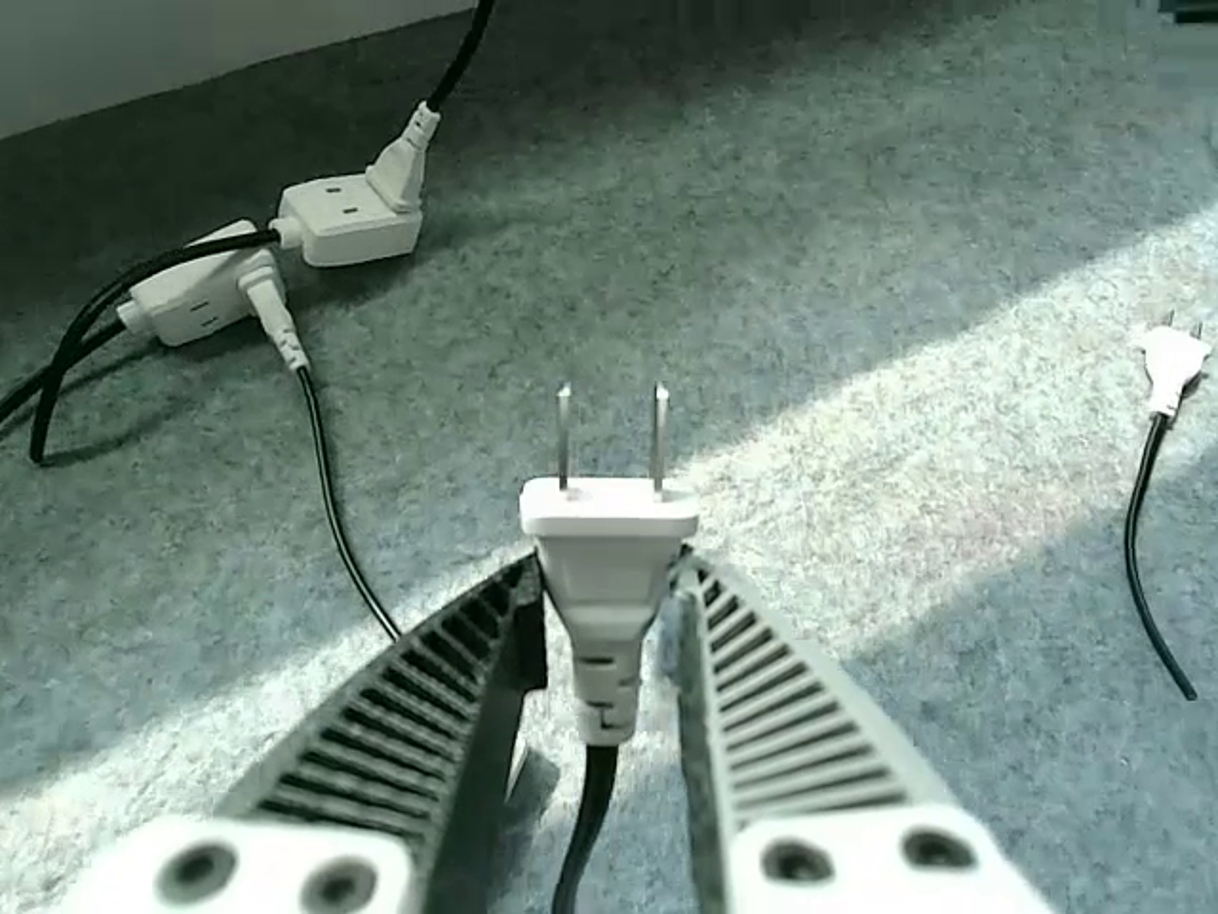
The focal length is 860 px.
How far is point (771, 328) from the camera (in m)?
0.354
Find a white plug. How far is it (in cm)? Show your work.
Pixel: (606, 553)
Edge pixels: (547, 579), (690, 539)
Size in the image = sqrt((690 - 547)**2 + (579 - 539)**2) = 148 px
Actual size ~ 2.1 cm
Distance = focal length * actual size / size in the image = 860 * 2.1 / 148 = 12.2 cm
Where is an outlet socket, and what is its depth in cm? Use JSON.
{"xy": [349, 219], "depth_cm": 32.5}
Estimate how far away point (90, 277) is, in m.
0.337
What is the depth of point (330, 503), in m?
0.297
